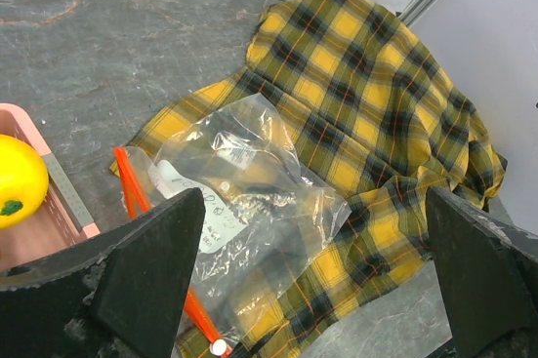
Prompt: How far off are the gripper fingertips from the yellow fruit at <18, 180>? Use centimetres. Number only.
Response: 28.5

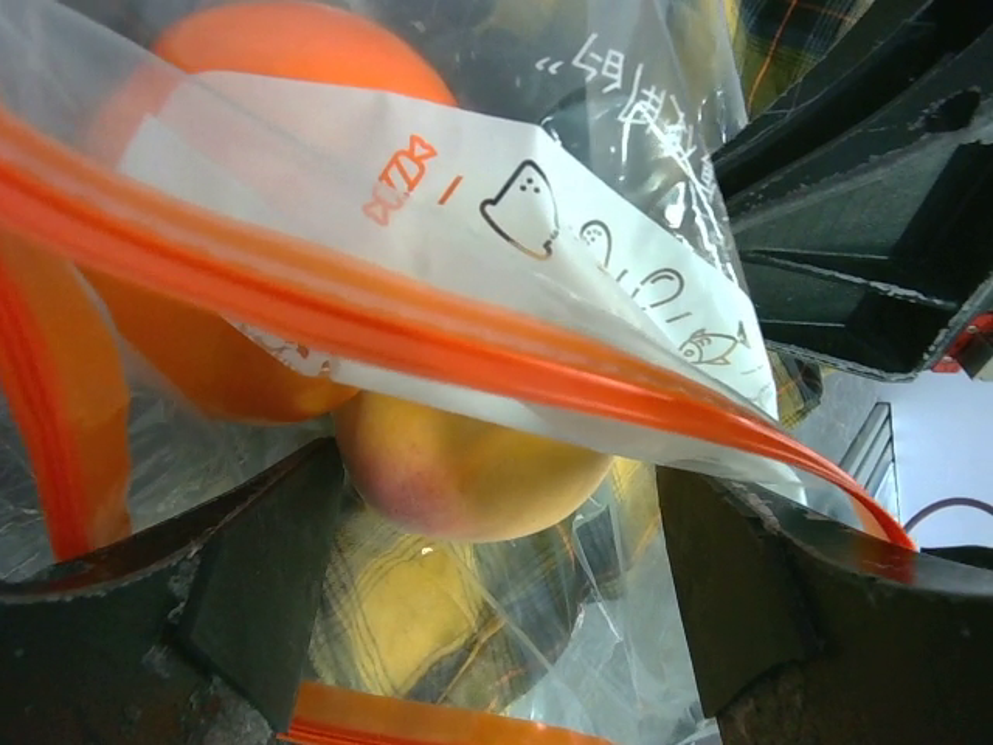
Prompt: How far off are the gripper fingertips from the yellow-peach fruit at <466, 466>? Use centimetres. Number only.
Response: 2.5

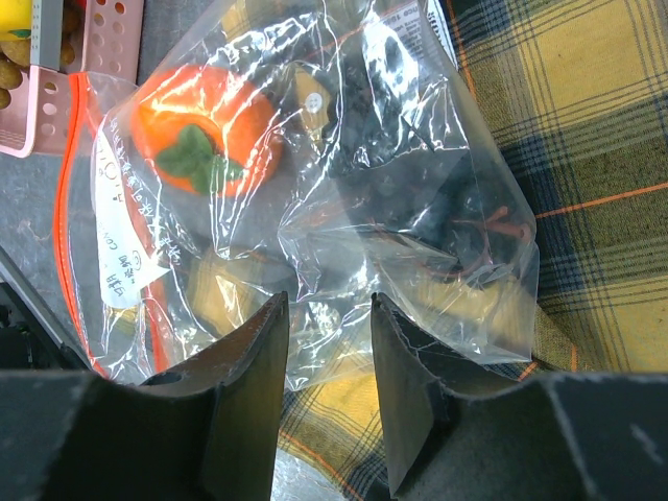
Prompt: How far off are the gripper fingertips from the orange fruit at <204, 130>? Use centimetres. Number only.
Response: 12.0

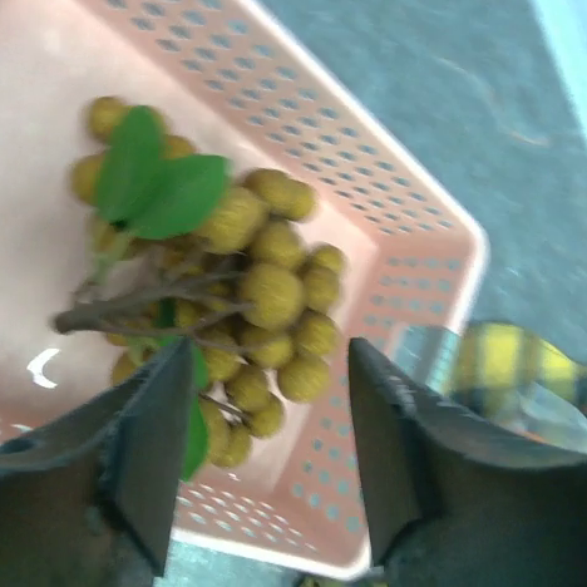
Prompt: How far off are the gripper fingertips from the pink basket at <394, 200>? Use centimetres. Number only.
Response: 17.3

